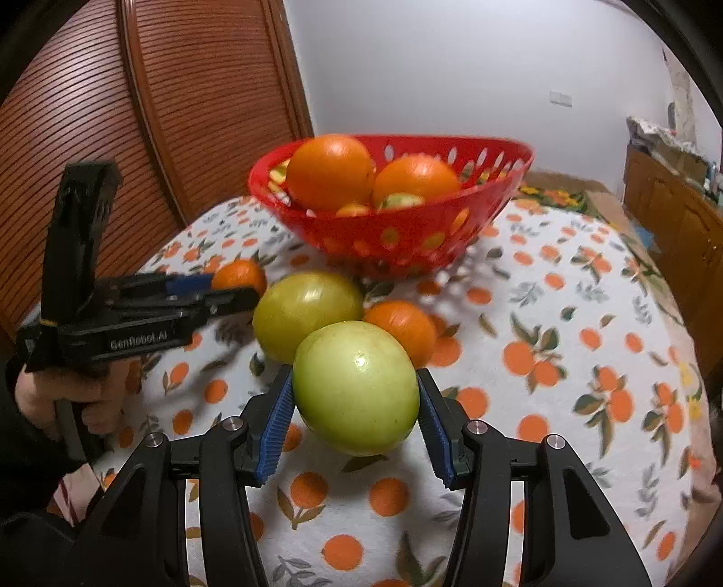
**Question:** I'm wondering how far the green apple at <355, 388> is from the wooden slatted door at <180, 113>. Answer in cm. Tell me briefly.
**Answer:** About 99.1cm, straight-line.

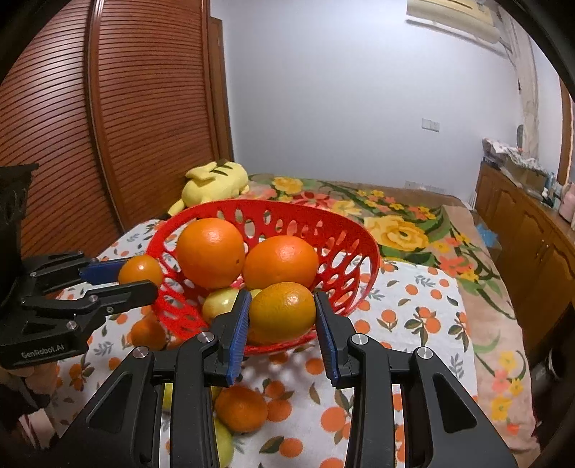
**Question:** I'm wondering how far the surface at <188, 150> is from the surface at <244, 77>. Answer in cm. Tell me briefly.
**Answer:** About 135.1cm, straight-line.

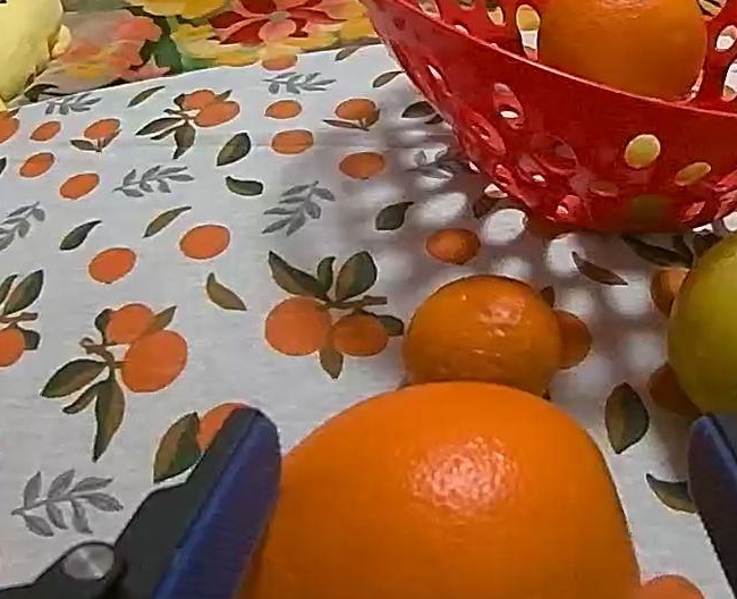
**Question:** I'm wondering how far the red perforated basket at <609, 154> is from the large orange at <439, 574>. Answer in cm. Tell me briefly.
**Answer:** About 14.2cm, straight-line.

